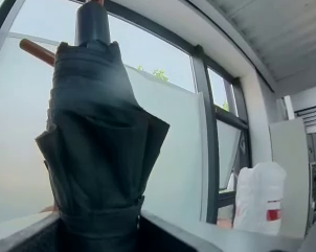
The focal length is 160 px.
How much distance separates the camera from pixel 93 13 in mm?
116

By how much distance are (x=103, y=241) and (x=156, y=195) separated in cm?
100.0

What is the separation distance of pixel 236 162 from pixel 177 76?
3.880 ft

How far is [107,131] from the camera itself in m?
0.079

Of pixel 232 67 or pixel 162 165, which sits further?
pixel 232 67

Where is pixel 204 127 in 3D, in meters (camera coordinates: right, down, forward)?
(0.393, 0.007, 1.397)

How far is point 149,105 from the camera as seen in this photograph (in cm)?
109.7

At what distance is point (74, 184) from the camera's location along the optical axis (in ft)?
0.239

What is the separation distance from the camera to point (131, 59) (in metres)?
1.121

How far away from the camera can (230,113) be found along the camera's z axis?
1.704 meters

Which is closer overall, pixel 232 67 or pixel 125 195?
pixel 125 195

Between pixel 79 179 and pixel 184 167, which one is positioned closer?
pixel 79 179

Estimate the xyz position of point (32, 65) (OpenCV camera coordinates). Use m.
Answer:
(-0.640, -0.350, 0.633)

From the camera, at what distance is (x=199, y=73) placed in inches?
60.01

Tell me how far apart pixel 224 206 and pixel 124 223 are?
1.548m

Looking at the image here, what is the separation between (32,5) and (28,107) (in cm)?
78.7

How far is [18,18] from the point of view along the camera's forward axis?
2.014 ft
